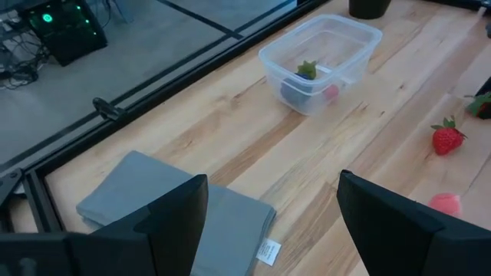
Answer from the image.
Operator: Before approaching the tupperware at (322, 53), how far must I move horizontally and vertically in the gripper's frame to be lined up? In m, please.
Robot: 0.13 to the right, then 0.05 up
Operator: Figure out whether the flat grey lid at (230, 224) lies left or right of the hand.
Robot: left
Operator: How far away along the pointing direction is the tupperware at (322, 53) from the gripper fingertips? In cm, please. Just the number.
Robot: 41
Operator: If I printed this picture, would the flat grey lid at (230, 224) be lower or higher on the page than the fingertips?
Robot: lower
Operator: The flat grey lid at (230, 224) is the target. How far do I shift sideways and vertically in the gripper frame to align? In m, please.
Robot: 0.03 to the left, then 0.14 down
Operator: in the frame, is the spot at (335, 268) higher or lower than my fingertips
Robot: lower
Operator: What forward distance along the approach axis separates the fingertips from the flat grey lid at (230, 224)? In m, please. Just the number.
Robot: 0.14
